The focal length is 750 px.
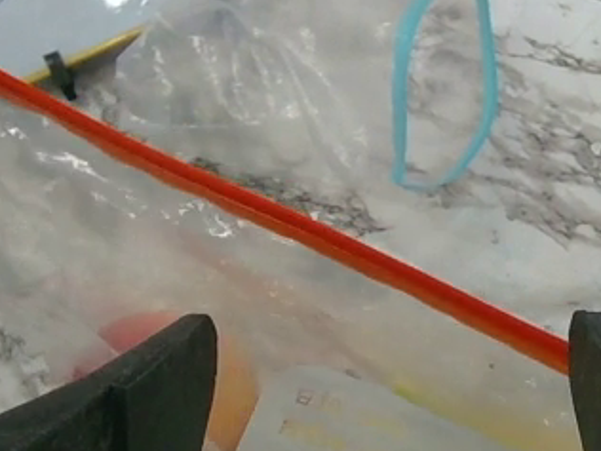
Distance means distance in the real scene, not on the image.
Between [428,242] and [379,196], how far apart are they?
2.19 inches

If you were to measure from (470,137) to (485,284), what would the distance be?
12.9 centimetres

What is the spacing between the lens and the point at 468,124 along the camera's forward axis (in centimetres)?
55.1

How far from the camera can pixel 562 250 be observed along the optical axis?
0.463m

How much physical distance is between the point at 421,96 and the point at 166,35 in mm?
194

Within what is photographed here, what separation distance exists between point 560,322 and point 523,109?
18.5cm

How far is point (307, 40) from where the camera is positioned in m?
0.510

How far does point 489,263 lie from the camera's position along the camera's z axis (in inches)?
18.58

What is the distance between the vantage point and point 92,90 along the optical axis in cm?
68.8

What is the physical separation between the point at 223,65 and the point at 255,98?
3.0 centimetres

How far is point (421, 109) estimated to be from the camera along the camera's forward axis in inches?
22.58

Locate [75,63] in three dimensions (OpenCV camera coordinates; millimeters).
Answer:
(-189, -138, 679)

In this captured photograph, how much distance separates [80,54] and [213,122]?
19.1 centimetres

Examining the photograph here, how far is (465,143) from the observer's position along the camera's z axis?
21.24 inches

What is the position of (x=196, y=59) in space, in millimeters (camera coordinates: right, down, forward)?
(-68, -111, 521)

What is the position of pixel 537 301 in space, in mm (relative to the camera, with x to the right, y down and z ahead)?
(146, 47, 446)

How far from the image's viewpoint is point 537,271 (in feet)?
1.506

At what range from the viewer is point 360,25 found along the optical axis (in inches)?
19.50
